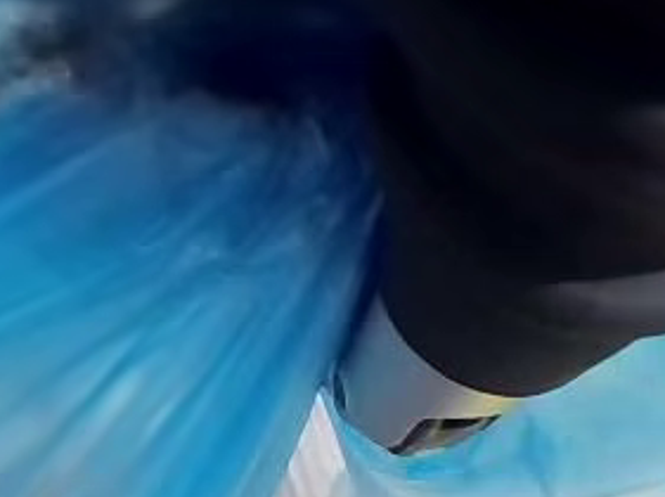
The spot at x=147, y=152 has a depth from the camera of 85 mm.
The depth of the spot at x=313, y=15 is 76 mm.
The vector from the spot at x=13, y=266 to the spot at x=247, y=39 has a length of 37 mm.
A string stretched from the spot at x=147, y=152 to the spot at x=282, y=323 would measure 27 mm.
